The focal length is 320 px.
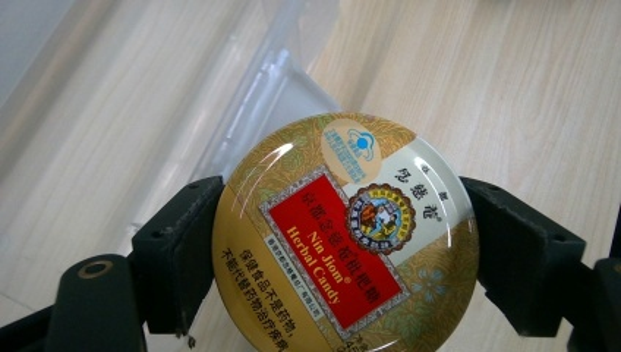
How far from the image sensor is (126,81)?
0.798 feet

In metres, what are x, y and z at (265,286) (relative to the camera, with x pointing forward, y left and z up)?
(0.079, 0.011, -0.027)

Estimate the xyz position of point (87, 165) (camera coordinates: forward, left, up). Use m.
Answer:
(0.230, 0.163, 0.008)

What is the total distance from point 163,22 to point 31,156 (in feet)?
0.462

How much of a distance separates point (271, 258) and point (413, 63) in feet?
0.699

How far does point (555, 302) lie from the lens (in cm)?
6.8

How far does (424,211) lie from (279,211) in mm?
36

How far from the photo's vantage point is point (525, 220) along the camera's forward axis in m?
0.072

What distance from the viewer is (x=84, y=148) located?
9.16 inches

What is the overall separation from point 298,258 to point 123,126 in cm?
21.6

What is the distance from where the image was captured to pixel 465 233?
7.9cm

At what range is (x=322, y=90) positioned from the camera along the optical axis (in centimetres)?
23.8

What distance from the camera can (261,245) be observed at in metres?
0.079

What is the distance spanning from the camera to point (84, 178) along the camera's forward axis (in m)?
0.228

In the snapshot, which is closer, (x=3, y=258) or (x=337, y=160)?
(x=337, y=160)

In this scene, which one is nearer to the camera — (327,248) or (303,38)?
(327,248)

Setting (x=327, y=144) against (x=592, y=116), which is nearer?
(x=327, y=144)
